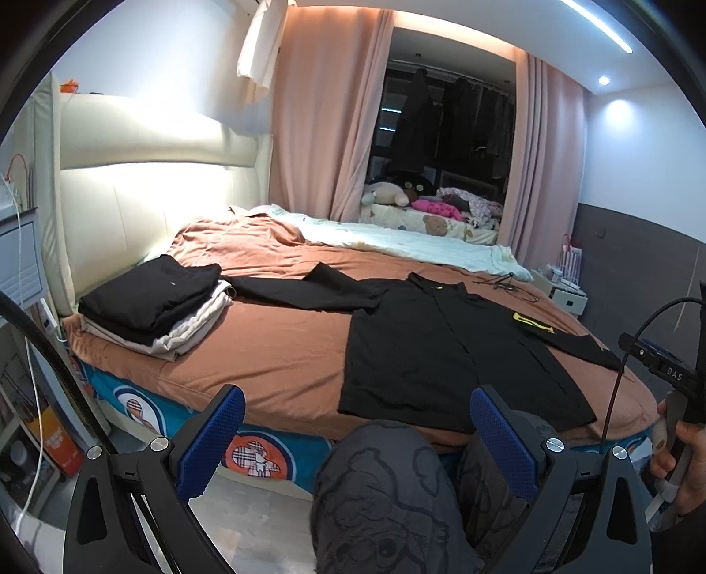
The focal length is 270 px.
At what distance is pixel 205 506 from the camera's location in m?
0.470

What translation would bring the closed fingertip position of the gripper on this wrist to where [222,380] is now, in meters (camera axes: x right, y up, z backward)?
(-0.205, -0.086, -0.240)

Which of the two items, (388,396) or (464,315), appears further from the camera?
(464,315)

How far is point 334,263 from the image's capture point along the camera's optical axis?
41.81 inches

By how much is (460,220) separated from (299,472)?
200.9 cm

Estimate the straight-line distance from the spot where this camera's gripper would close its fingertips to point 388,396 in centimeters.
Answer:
29.2

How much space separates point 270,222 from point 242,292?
636mm

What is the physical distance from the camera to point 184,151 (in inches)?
34.47

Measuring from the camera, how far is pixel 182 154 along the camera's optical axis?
86.4cm

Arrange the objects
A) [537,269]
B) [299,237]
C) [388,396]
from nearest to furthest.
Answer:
[388,396], [299,237], [537,269]

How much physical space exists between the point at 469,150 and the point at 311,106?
139.2 centimetres

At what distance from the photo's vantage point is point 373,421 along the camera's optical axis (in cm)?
33.8

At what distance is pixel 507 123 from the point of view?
168.2 cm

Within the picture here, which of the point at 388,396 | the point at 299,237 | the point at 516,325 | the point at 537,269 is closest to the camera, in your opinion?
the point at 388,396

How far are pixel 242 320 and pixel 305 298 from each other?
19.1 centimetres

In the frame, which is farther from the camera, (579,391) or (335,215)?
(335,215)

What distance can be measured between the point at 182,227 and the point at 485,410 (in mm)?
1022

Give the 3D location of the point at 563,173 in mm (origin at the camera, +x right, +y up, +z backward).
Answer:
(1668, 1036, -1486)

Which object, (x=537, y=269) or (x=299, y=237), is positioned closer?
(x=299, y=237)

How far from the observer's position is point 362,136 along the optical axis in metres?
1.559

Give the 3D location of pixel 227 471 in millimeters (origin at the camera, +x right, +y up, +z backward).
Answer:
(-282, -374, -465)

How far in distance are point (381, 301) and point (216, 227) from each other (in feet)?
2.176

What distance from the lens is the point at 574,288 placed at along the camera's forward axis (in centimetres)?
150.1

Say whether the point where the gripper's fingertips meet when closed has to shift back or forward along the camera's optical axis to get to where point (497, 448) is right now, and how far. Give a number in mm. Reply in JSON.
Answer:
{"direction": "back", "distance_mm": 53}

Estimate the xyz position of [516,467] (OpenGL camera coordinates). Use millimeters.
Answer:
(52, -52, -63)

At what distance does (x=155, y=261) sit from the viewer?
578 mm

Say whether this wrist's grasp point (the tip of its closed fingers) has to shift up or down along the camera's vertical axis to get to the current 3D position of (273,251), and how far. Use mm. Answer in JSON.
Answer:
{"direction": "up", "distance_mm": 239}
